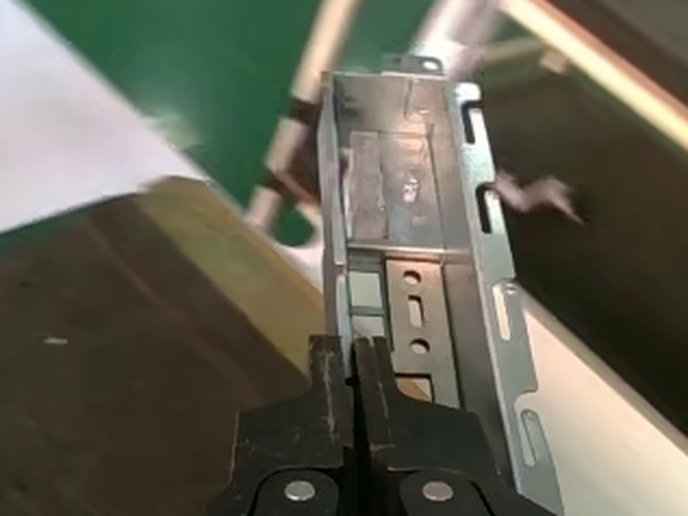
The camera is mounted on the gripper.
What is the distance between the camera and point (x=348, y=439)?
~13.5 cm
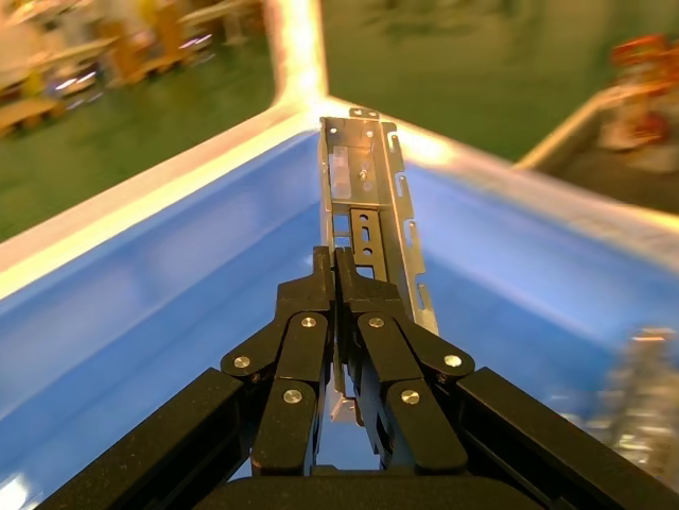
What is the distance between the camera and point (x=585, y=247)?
~30.8 cm
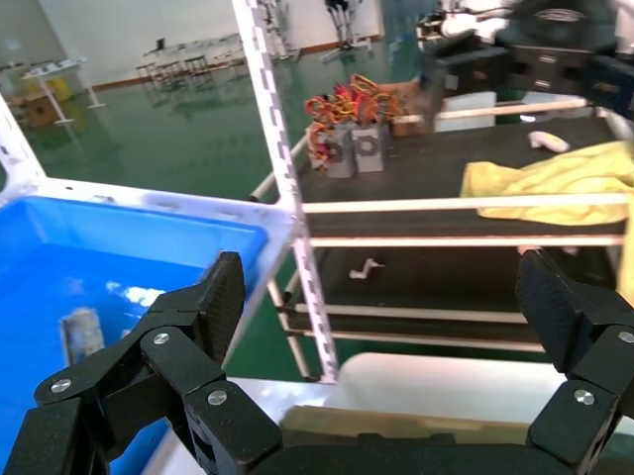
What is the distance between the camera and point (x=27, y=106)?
~515.0 cm
